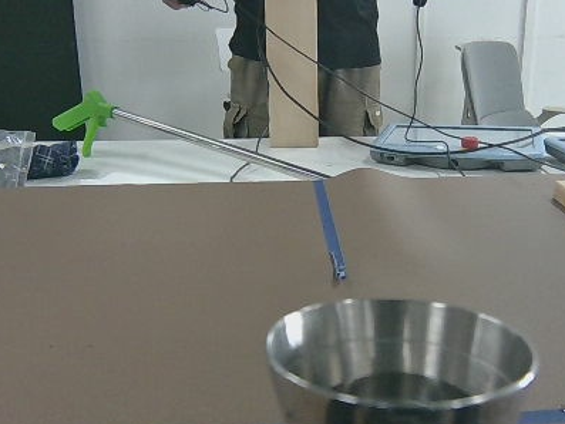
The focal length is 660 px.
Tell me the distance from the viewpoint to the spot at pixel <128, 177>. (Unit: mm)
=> 1093
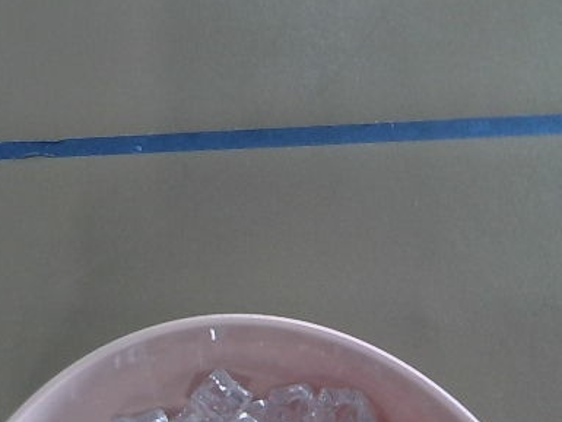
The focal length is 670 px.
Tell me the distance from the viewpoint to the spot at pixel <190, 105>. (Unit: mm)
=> 345
